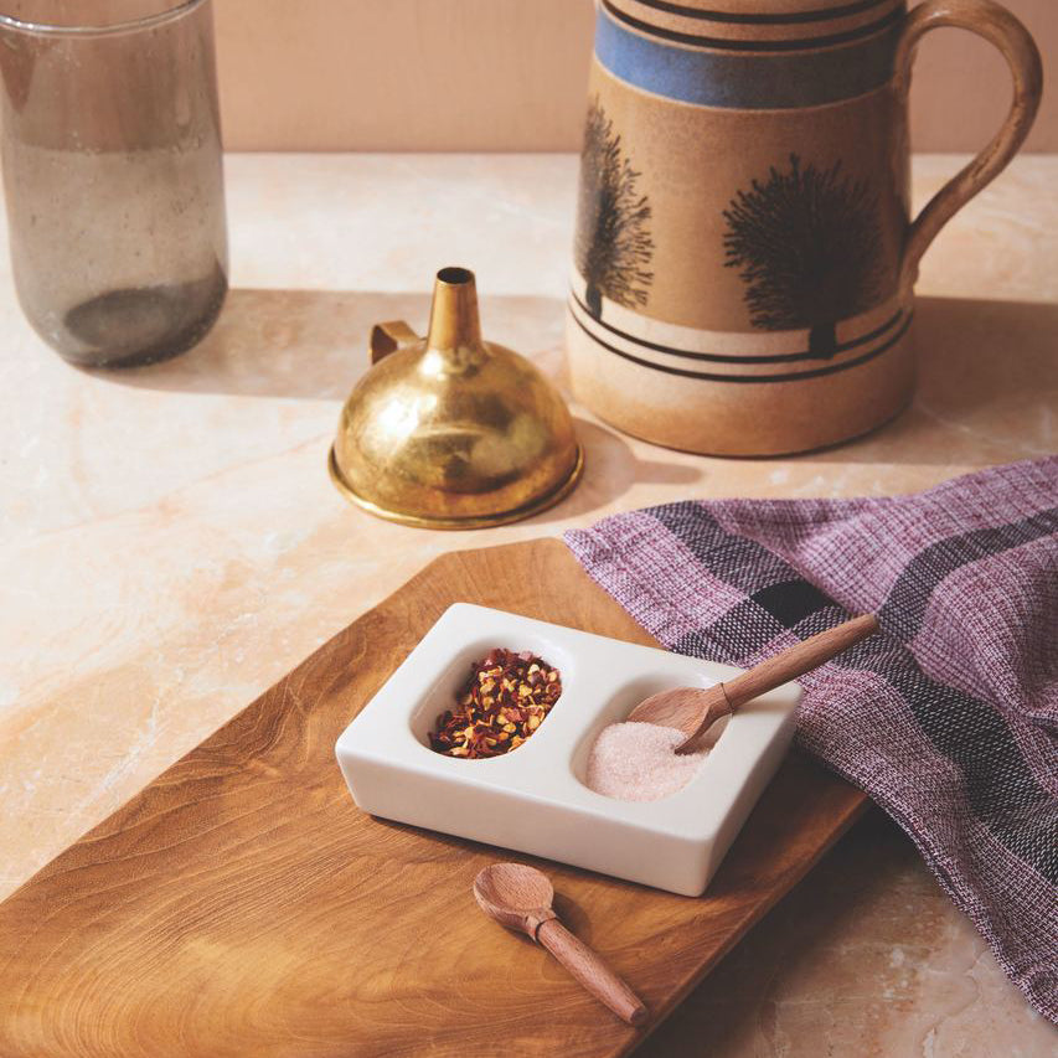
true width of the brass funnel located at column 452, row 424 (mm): 84
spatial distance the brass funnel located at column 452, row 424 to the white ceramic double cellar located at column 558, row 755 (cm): 18.7
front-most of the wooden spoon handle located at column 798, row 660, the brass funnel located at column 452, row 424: wooden spoon handle
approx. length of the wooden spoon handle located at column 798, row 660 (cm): 5.1
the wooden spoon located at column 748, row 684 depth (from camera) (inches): 27.1
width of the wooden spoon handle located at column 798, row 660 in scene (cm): 0.9
